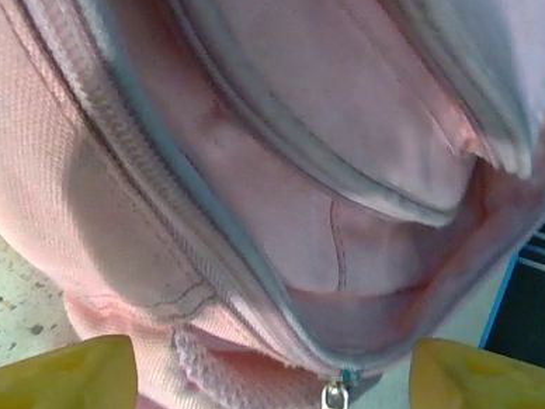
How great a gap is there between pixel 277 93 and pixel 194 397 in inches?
2.79

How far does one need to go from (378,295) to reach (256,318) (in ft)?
0.220

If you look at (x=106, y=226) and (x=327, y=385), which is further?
(x=327, y=385)

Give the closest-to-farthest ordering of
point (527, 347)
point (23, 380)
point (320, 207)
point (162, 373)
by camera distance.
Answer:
point (23, 380) → point (162, 373) → point (320, 207) → point (527, 347)

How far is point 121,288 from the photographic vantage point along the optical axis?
11.0 cm

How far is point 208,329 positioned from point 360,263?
6.0cm

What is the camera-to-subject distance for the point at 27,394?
0.238 ft

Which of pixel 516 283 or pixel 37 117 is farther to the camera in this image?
pixel 516 283

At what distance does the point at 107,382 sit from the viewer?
0.082 meters

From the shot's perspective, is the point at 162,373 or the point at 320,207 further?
the point at 320,207

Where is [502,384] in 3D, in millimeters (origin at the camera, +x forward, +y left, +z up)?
(75, -31, -24)

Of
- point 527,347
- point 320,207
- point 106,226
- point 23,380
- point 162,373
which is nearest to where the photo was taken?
point 23,380

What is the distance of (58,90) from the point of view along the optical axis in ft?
0.272

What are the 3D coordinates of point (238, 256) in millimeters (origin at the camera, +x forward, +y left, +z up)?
(111, 7, -10)

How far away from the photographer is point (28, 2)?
0.249ft

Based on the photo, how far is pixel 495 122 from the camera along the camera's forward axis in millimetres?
151

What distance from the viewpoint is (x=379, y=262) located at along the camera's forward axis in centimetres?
17.2

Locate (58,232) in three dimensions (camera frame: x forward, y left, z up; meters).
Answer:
(0.102, 0.040, -0.005)

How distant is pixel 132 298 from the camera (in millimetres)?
111

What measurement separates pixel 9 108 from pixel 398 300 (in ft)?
0.448

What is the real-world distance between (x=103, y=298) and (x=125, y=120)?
45mm

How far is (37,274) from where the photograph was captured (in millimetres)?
156

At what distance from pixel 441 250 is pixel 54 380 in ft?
0.470
